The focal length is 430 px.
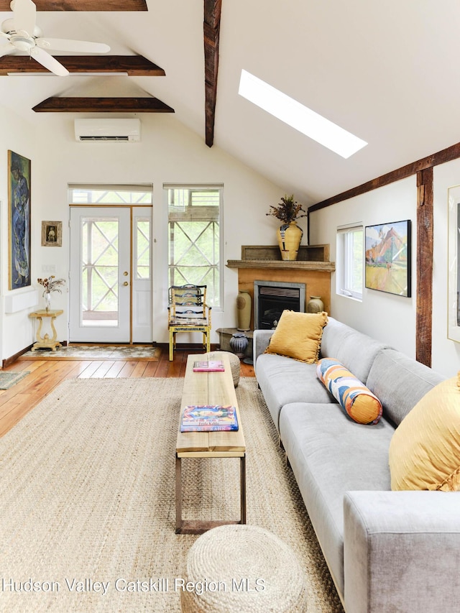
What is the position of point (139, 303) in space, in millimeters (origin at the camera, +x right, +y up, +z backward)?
(-1280, 40, -6008)

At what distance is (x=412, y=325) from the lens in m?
2.87

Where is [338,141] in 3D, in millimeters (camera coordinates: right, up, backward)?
(884, 1336, -3463)

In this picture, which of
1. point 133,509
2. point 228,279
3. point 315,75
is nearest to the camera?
point 133,509

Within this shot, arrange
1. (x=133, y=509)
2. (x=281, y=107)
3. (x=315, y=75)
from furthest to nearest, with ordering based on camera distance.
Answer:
(x=281, y=107) > (x=315, y=75) > (x=133, y=509)

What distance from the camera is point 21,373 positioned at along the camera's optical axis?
4633 millimetres

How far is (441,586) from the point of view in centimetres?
116

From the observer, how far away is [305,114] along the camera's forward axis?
3.53 meters

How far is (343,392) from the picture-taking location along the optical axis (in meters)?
2.43

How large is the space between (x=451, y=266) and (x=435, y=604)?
1.70 m

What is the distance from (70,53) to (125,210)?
203 cm

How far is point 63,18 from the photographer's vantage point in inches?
156

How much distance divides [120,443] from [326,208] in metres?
3.51

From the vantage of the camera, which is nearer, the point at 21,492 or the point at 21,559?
the point at 21,559

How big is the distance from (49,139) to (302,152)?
365 centimetres

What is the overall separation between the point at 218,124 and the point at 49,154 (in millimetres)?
2530

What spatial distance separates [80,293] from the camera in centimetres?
596

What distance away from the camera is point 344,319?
454 centimetres

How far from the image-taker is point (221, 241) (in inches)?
232

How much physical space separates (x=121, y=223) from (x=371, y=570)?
5.47 m

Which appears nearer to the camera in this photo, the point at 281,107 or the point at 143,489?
the point at 143,489

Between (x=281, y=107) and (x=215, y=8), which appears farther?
(x=281, y=107)

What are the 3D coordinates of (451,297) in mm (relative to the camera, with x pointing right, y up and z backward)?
(1221, 48, -2357)
